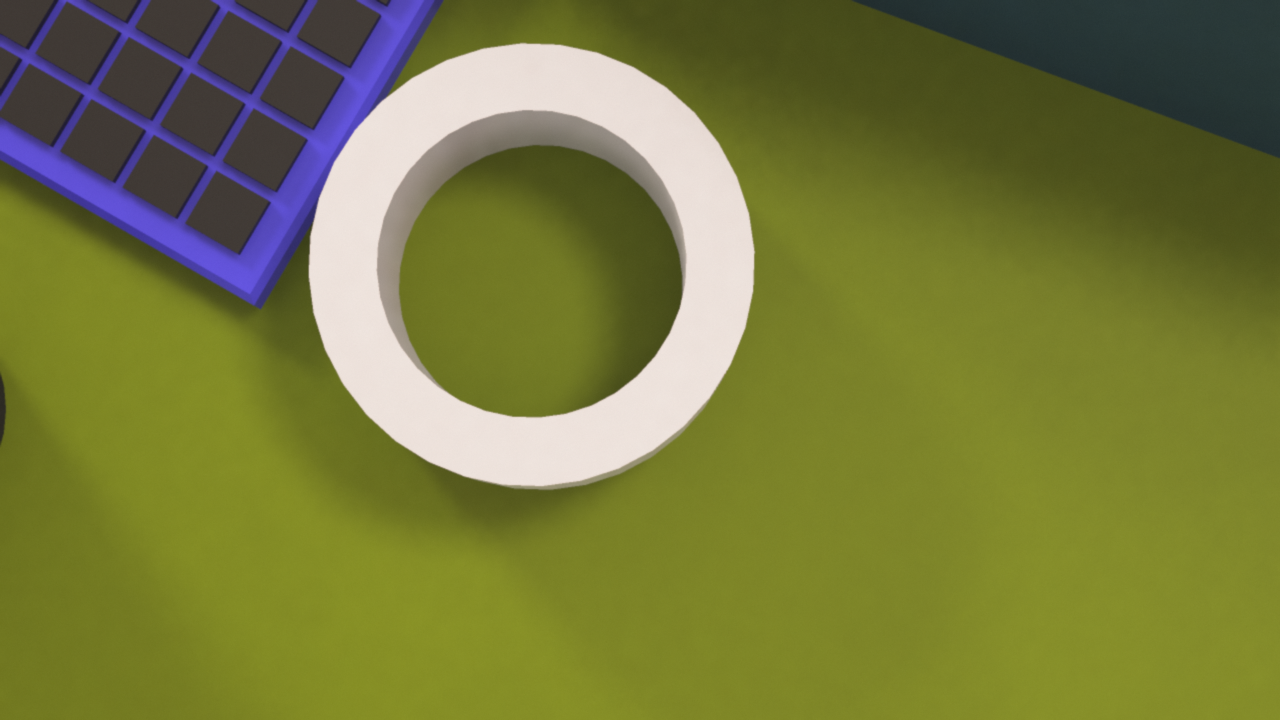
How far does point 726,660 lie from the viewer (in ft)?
1.841

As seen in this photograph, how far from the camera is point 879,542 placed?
0.564 m

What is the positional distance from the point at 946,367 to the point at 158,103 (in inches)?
8.62

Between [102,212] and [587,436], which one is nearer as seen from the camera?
[587,436]

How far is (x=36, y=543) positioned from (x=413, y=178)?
0.143m

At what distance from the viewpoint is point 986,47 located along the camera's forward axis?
22.50 inches

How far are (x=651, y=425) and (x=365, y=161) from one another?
0.314ft

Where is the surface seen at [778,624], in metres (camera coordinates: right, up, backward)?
(0.037, -0.070, -0.562)

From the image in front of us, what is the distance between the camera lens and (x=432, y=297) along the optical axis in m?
0.569

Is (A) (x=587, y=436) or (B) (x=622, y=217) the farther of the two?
(B) (x=622, y=217)

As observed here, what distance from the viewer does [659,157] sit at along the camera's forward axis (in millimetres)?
523

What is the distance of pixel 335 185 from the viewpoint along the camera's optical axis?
1.715 ft

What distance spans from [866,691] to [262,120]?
0.715 ft

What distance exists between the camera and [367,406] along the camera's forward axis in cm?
51.8

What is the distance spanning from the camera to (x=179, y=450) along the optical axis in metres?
0.566

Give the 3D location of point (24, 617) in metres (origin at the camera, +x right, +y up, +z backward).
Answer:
(-0.163, -0.068, -0.562)

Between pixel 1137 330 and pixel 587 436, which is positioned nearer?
pixel 587 436

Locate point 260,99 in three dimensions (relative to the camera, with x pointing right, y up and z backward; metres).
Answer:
(-0.100, 0.068, -0.559)

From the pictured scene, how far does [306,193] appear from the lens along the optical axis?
0.557 m

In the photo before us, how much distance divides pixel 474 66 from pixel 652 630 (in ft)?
0.508

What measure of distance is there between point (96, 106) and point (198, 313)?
0.060 metres
